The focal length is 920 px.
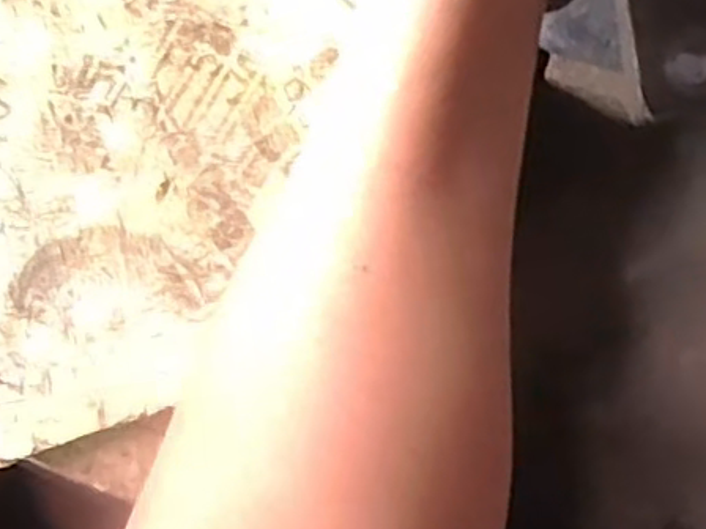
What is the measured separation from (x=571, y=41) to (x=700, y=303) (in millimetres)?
349

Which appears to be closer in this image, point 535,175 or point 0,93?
point 0,93

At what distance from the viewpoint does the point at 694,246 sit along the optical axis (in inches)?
25.26

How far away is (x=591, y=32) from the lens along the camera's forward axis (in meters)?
0.34

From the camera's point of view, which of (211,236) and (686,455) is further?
(686,455)

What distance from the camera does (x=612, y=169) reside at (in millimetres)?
636

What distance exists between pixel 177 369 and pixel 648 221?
0.33 metres

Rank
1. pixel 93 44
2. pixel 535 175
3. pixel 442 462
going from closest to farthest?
1. pixel 442 462
2. pixel 93 44
3. pixel 535 175

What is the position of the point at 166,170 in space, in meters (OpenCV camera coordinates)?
(-0.106, -0.053, 0.509)

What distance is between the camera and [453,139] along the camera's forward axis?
21.6cm

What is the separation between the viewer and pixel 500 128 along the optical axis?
0.23 meters

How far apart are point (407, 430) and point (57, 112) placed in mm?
378

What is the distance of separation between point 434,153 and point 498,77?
3.3cm

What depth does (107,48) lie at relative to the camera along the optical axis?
50.4 cm

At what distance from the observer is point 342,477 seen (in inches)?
7.56

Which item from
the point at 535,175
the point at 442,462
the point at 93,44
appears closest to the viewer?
the point at 442,462

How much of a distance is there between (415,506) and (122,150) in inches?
14.28

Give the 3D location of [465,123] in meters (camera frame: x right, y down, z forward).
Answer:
(0.026, -0.033, 0.220)

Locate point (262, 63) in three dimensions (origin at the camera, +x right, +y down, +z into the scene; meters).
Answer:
(-0.050, -0.112, 0.503)

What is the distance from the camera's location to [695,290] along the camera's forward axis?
2.112 ft

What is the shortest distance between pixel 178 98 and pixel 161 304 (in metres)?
0.12

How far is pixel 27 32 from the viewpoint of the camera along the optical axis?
1.646ft
